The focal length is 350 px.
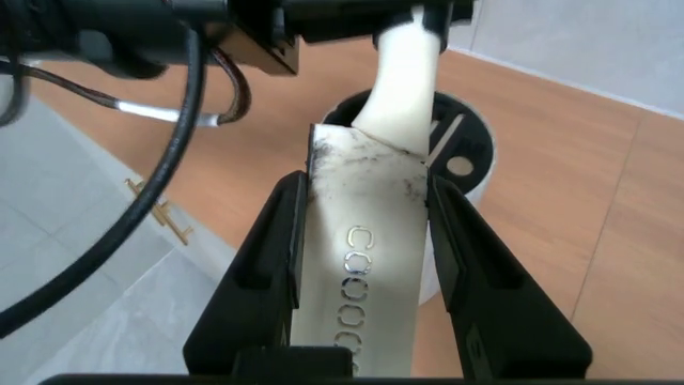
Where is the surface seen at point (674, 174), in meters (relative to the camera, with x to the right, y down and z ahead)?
(0.505, -0.030, 0.523)

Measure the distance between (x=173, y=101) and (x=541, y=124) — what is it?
732 millimetres

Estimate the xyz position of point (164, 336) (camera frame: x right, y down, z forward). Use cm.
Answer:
(-62.0, 49.9, 121.9)

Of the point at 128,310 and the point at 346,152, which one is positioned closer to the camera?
the point at 346,152

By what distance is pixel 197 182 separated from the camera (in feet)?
1.94

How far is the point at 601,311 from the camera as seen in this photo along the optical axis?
403 millimetres

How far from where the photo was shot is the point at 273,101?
728 millimetres

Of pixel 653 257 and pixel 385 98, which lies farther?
pixel 653 257

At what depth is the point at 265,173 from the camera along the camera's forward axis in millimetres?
591

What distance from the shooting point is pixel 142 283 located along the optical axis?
126.4 centimetres

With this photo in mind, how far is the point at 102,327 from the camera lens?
3.941ft

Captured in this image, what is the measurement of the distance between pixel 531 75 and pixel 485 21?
132 mm

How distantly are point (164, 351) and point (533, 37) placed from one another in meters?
1.39

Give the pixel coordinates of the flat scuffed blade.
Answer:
(368, 257)

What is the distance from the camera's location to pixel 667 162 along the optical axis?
53.4 centimetres

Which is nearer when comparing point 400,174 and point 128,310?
point 400,174

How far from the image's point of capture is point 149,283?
4.162ft

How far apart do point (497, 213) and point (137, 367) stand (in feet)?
4.13
